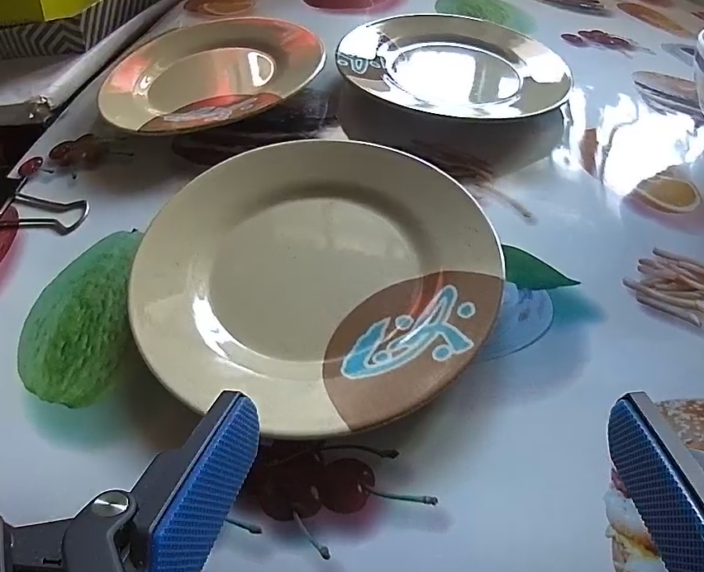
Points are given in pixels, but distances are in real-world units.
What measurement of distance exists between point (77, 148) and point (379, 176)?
19.5 centimetres

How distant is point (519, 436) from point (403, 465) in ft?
0.13

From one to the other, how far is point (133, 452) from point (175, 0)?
1.646 ft

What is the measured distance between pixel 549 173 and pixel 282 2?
303mm

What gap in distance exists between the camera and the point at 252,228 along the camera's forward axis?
8.62 inches

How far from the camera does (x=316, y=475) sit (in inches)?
6.09

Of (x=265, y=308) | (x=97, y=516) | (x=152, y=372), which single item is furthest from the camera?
(x=265, y=308)

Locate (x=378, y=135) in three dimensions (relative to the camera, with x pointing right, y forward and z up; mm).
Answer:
(13, 265, 81)

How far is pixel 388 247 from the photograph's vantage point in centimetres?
21.0

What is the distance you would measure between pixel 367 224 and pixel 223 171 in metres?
0.07

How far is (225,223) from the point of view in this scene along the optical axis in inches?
8.63

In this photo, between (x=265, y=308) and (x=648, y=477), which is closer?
(x=648, y=477)

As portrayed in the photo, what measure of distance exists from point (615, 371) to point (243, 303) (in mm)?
145

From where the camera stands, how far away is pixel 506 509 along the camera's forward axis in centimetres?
14.3

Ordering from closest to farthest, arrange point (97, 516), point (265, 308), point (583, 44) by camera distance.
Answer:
point (97, 516) < point (265, 308) < point (583, 44)

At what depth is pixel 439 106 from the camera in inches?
10.26

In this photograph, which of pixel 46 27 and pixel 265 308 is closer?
pixel 265 308

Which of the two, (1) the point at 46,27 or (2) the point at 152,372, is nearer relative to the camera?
(2) the point at 152,372

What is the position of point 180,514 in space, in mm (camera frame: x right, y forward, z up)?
(-30, 76, -38)

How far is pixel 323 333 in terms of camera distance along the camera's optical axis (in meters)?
0.18

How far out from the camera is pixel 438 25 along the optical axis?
0.33m

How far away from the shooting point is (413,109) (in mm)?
245

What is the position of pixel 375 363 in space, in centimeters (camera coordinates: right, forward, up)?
(0.8, 17.2, -2.7)
